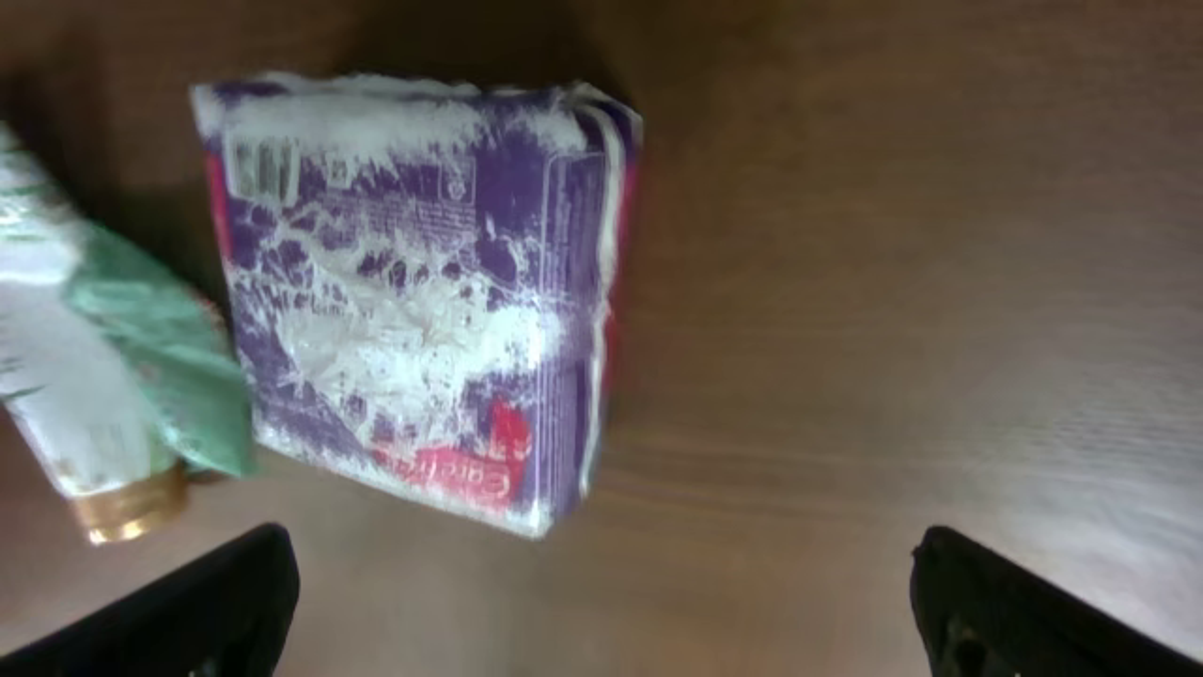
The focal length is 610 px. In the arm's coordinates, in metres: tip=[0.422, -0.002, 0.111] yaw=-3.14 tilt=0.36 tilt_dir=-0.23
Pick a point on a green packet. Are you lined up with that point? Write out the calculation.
Green packet: pixel (98, 307)
Spot straight below the gripper: (723, 328)
Offset right in the image ~ -0.240 m
Offset up in the image ~ -0.008 m (as if seen from straight overhead; perspective puts the point's pixel above the landing spot)
Image right, in the arm's axes = (cos(yaw), sin(yaw)) = (cos(-3.14), sin(-3.14)) = (-1.000, -0.002)
Image up, in the arm's axes = (-sin(yaw), cos(yaw)) = (0.002, -1.000)
Move = offset right * image right + offset up * image up = -0.240 * (-1.000, -0.002) + (-0.008) * (0.002, -1.000) = (0.240, 0.008) m
Target = tip + move = (0.422, -0.002) + (0.240, 0.008) = (0.662, 0.006) m
Distance to move = sqrt(0.240**2 + 0.008**2) = 0.240 m
Lined up (within 0.02 m)? 0.240 >= 0.02, so no
